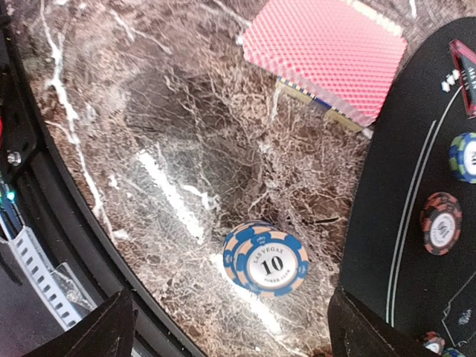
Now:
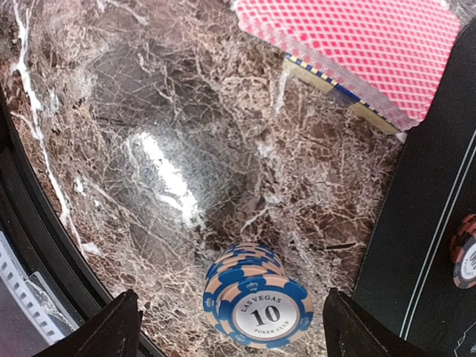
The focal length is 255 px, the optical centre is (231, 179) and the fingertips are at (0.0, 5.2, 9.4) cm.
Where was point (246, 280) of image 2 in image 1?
[256, 236]
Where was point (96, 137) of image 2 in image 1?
[130, 141]
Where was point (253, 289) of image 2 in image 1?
[261, 242]
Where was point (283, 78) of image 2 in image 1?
[276, 94]
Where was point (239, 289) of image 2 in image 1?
[252, 243]
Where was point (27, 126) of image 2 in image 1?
[63, 133]
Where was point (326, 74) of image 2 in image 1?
[306, 90]
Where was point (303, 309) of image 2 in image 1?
[300, 257]
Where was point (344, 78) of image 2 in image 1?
[318, 92]
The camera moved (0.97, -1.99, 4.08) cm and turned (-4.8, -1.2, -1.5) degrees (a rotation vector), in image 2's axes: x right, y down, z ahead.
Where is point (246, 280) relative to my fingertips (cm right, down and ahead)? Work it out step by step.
Same point in image 1: (256, 236)
Lens distortion: small
With the camera's turn undone = (256, 236) rotated by (4.8, 1.2, 1.5) degrees = (260, 215)
Disparity in y = 215 - 280 = -65 px
Pixels from centre = 215 - 179 = 36 px
Depth = (focal length * move down - pixels from centre * move ahead) / disparity = (255 * (-1.99) - 36 * 4.08) / (-65) = (-507.45 - 146.88) / (-65) = -654.33 / (-65) = 10.1 cm
Right of the camera ~ 0.6 cm
Down from the camera ~ 4.3 cm
Offset = (right, down, depth) - fingertips = (0.6, 4.3, 10.1) - (0.0, 5.2, 9.4) = (0.6, -0.9, 0.7) cm
Between the fingers? maybe
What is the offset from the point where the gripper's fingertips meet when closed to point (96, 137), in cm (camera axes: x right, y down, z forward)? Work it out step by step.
Same point in image 1: (130, 141)
Lens distortion: too large to triangulate
Estimated depth ~ 13.5 cm
Right of the camera ~ -8.0 cm
Down from the camera ~ -2.4 cm
Offset = (right, down, depth) - fingertips = (-8.0, -2.4, 13.5) - (0.0, 5.2, 9.4) = (-8.0, -7.6, 4.1) cm
Between the fingers? no
